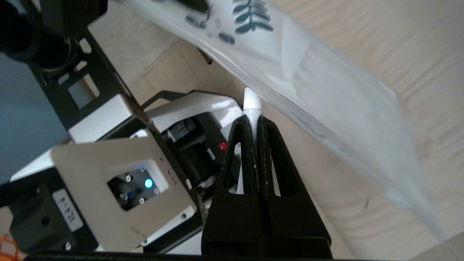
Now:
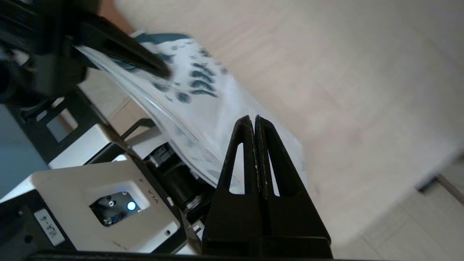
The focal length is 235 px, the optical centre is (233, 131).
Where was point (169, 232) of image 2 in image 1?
[185, 216]
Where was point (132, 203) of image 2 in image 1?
[150, 181]
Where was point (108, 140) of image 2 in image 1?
[130, 113]
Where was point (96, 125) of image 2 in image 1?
[118, 95]
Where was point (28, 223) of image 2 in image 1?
[45, 204]
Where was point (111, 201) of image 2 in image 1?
[128, 176]
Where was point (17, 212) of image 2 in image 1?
[35, 190]
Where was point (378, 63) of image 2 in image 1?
out of view
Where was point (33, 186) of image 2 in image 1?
[52, 163]
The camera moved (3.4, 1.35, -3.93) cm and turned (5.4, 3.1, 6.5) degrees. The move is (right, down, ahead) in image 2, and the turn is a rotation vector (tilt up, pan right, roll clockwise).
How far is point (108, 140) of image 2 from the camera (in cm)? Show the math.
Match in image 1: (130, 113)
Lens distortion: small
Without the rotation = (130, 113) rotated by (-5.4, -3.1, -6.5) degrees = (114, 148)
Parallax in y = 148 − 140 = 8 px, too small to triangulate
Depth by eye ≈ 50.8 cm
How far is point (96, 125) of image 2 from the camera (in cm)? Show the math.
Match in image 1: (118, 95)
Lens distortion: small
Without the rotation = (118, 95) rotated by (-5.4, -3.1, -6.5) degrees = (101, 131)
Parallax in y = 131 − 125 = 6 px, too small to triangulate
Depth by eye ≈ 51.6 cm
